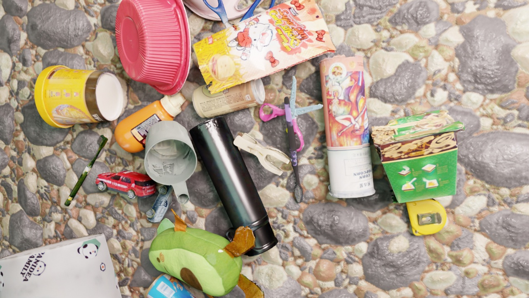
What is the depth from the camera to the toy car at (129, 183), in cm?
74.6
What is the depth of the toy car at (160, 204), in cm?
73.0
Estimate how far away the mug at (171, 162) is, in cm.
66.6
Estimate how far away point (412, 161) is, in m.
0.506
